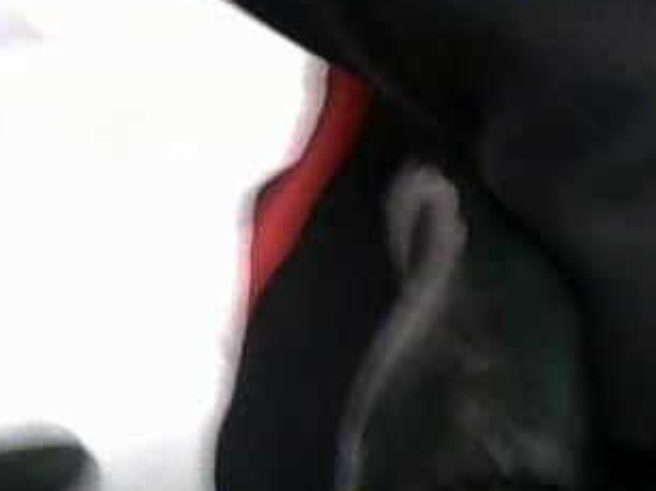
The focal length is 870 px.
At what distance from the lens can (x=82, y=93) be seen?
3.291 feet

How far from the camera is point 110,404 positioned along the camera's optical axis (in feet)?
2.848

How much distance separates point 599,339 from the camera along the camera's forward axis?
0.191 feet

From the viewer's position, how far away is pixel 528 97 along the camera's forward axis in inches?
2.30

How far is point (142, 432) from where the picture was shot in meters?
0.858

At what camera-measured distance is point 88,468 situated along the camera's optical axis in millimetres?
833

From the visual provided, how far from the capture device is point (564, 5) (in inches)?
2.21

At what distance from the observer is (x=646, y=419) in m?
0.059

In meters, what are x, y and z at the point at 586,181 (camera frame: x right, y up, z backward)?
(0.017, 0.004, -0.057)

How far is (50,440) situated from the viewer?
2.732ft
